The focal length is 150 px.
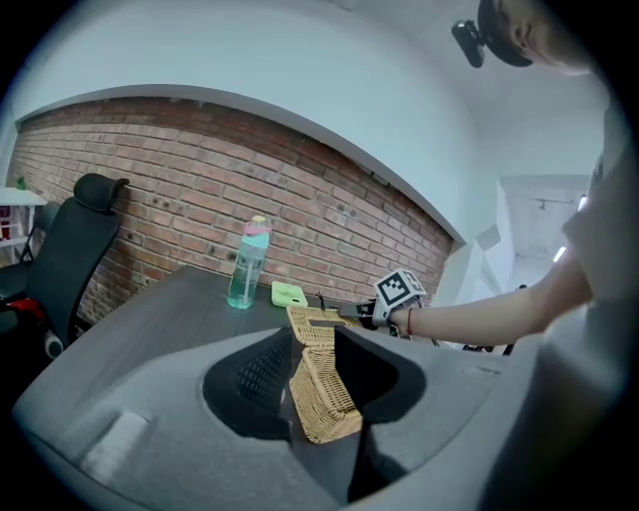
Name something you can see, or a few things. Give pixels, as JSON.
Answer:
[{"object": "box", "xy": [324, 400]}]

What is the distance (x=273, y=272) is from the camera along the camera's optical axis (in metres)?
0.641

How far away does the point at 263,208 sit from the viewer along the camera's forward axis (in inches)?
22.87

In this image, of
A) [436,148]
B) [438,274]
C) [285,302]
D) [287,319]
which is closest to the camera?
[287,319]

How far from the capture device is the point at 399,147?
57.9cm

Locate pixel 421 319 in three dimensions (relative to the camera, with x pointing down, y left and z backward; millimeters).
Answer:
(127, -199, -240)

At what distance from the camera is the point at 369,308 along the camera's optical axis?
0.309 metres

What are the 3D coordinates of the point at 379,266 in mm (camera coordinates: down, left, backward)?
(77, -358, -826)

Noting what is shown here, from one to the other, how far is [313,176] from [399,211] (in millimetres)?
545

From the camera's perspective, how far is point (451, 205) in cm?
78.4

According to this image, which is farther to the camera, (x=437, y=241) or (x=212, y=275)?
(x=437, y=241)

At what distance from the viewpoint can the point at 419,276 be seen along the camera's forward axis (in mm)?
976

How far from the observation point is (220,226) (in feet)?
1.763

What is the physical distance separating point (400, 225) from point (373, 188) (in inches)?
11.22

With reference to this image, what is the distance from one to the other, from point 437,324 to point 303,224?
575mm

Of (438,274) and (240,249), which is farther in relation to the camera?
(438,274)

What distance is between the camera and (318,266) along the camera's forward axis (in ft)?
2.311

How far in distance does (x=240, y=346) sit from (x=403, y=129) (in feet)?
3.192
